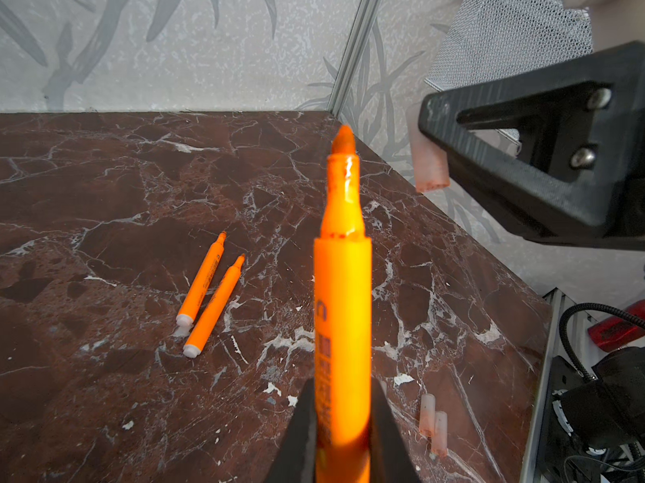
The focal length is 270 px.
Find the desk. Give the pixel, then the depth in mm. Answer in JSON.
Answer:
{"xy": [84, 188], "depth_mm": 346}

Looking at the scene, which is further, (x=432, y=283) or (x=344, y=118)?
(x=344, y=118)

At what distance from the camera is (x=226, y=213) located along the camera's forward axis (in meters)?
0.39

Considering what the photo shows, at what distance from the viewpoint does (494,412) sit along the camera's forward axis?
1.054 ft

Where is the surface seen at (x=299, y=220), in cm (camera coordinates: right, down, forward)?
(-3.4, -3.0, 43.2)

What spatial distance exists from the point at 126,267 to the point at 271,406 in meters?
0.20

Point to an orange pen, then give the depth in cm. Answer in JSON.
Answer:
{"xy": [342, 272], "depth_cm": 6.4}

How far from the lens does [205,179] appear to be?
0.42m

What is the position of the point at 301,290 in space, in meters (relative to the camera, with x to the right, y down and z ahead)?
(-0.025, 0.059, 0.349)

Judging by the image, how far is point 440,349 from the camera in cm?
35.7

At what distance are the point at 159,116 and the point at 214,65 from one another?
0.15 meters

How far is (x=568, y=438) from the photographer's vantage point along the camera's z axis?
31.6 centimetres

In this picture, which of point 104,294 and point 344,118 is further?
point 344,118

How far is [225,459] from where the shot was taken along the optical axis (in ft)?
0.73

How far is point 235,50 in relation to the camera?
0.55 metres

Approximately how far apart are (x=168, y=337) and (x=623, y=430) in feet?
1.62

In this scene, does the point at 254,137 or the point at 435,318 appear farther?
the point at 254,137

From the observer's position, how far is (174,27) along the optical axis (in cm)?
46.8

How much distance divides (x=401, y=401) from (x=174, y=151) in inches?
18.02
